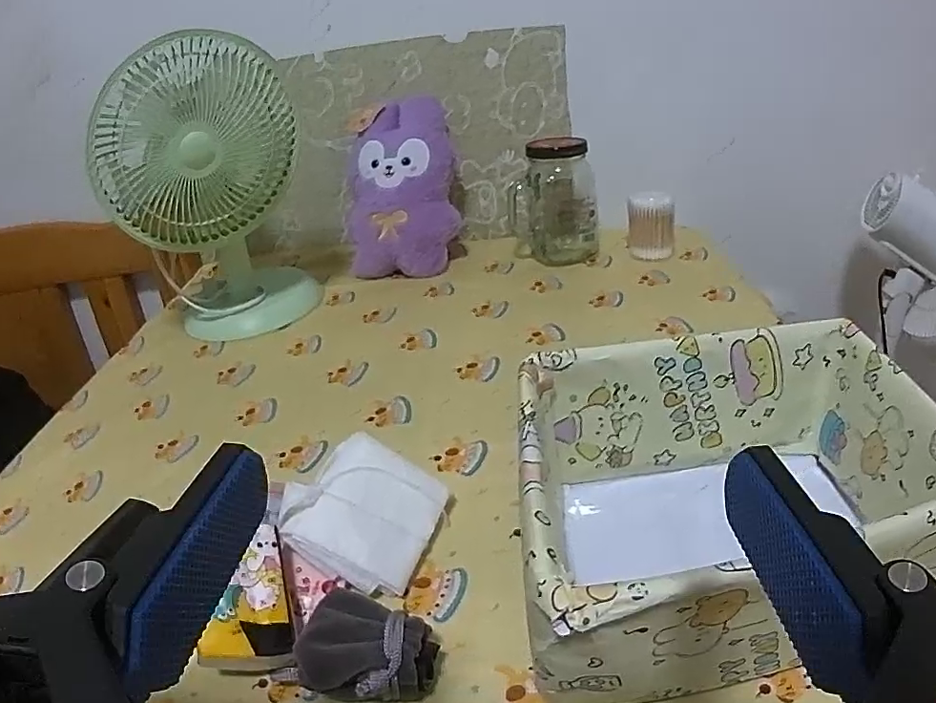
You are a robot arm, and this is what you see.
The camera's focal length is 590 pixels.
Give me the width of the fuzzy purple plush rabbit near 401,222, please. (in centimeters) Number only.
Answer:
12.1
